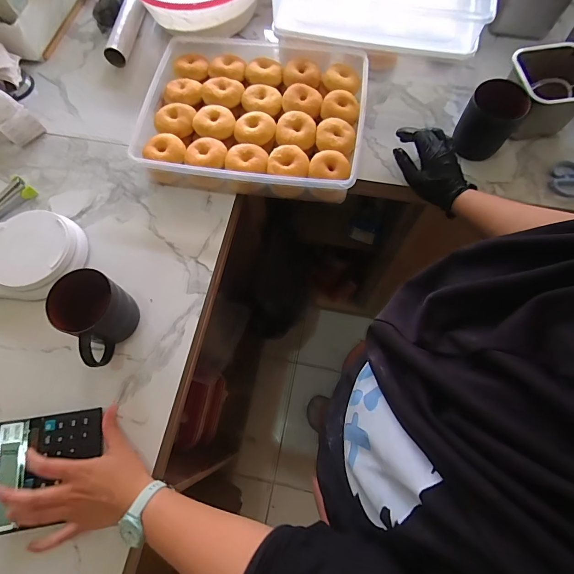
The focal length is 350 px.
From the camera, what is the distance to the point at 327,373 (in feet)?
4.233

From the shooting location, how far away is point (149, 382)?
0.488 meters

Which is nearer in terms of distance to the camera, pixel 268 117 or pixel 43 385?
pixel 43 385

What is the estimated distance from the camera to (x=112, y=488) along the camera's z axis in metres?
0.408

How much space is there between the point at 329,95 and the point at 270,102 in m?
0.099

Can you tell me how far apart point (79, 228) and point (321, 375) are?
96.1cm

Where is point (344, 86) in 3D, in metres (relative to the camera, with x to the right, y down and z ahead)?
(0.098, -0.342, 0.598)

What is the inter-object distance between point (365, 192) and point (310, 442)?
94.2 centimetres

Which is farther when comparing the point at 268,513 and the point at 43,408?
the point at 268,513

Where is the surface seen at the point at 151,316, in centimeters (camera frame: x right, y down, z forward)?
(-20.2, 4.3, 52.2)

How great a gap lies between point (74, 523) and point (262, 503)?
83.4cm

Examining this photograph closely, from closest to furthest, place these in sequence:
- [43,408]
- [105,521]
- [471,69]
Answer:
1. [105,521]
2. [43,408]
3. [471,69]

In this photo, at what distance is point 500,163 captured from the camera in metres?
0.584

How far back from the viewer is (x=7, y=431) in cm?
44.4

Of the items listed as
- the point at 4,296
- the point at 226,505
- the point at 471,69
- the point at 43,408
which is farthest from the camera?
the point at 226,505

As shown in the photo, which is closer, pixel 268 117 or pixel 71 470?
pixel 71 470

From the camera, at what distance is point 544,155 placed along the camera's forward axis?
1.919 feet

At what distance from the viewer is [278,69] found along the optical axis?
61.2 centimetres

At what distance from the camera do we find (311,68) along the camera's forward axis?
598mm

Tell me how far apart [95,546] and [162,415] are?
16.2 cm

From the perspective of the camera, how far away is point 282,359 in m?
1.267

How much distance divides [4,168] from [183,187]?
0.332m

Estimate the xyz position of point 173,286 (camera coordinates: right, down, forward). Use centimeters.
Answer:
(-17.5, -0.1, 53.7)
